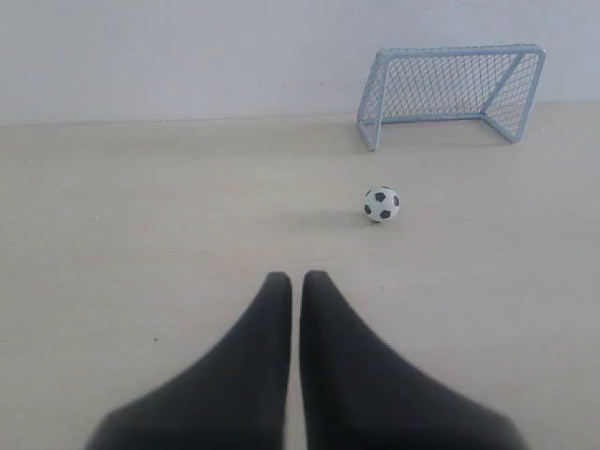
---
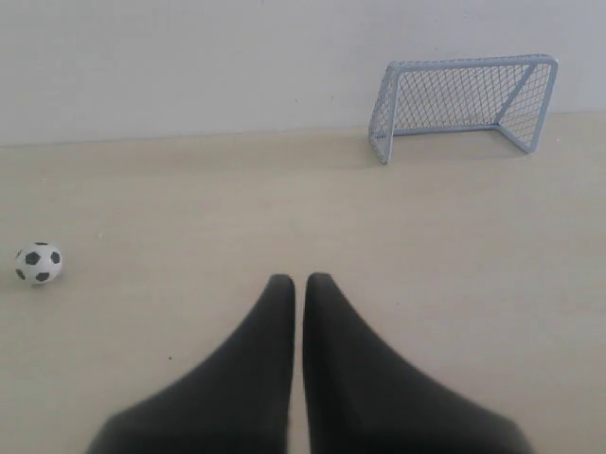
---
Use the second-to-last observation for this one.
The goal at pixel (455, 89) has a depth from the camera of 67.8 cm.
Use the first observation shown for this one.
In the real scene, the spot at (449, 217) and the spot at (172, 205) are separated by 28.9 cm, point to point.
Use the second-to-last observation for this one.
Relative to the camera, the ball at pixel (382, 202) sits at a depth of 44.0 cm.
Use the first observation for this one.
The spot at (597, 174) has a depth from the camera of 55.4 cm.
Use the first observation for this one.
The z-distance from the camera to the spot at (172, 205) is 48.8 cm.
